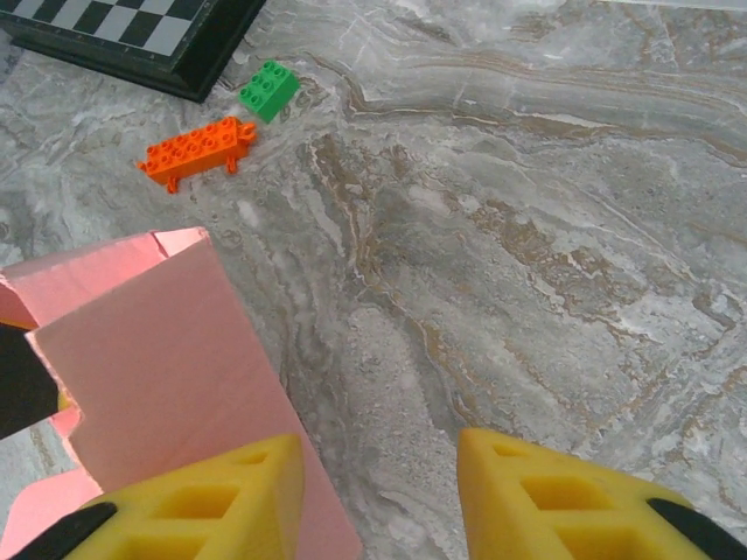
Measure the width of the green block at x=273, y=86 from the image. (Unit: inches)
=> Around 1.9 in
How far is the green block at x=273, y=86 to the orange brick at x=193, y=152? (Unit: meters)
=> Around 0.092 m
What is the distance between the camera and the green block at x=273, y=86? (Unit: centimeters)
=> Around 40.2 cm
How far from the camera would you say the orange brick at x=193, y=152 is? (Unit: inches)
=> Around 15.9 in
